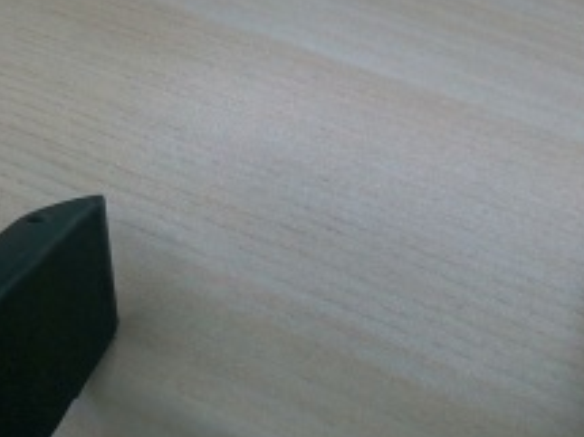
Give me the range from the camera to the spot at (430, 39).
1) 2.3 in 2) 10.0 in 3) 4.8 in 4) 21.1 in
3
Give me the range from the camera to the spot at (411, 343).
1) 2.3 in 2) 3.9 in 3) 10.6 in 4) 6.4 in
2
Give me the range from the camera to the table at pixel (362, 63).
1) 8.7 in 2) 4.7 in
2
